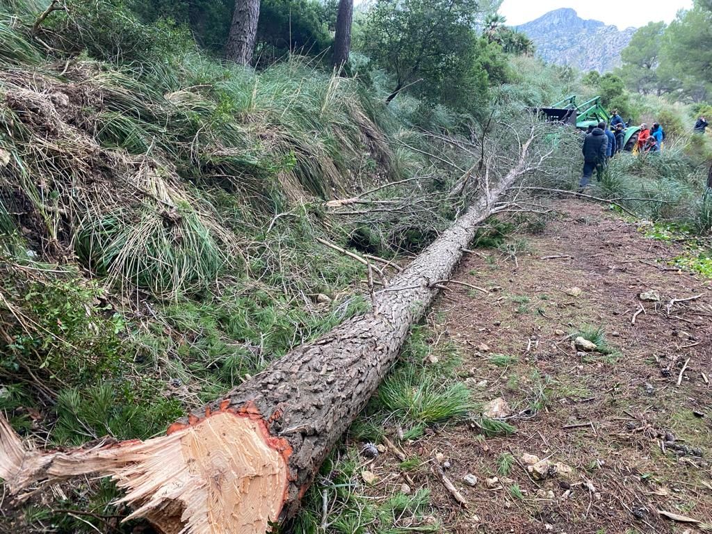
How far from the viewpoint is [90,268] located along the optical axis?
8.77ft

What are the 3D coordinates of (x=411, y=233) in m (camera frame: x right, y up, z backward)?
(0.70, 0.42, -5.21)

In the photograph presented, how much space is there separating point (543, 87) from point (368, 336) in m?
18.3

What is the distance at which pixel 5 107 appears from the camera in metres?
2.57

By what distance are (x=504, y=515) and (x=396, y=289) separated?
178cm

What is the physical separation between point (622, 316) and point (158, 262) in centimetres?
373

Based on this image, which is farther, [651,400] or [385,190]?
[385,190]

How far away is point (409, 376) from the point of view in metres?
2.72

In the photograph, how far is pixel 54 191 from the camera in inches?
103

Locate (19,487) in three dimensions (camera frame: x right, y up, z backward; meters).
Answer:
(-0.99, -0.65, -1.22)

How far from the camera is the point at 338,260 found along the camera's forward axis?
4.10 metres

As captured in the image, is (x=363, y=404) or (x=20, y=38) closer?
(x=363, y=404)

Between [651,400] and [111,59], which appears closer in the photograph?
[651,400]

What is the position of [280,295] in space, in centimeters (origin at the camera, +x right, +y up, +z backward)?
(-60, -23, -328)

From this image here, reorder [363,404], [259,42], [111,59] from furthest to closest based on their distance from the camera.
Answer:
[259,42]
[111,59]
[363,404]

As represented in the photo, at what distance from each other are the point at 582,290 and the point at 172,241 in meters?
3.76

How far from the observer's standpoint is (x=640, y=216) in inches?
274

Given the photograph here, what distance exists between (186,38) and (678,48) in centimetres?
3336

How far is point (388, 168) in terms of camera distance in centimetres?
706

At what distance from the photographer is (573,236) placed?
5992 mm

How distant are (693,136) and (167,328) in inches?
729

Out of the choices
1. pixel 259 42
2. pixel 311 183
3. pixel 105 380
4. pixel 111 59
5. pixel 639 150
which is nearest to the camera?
pixel 105 380

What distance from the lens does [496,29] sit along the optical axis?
21.3 m
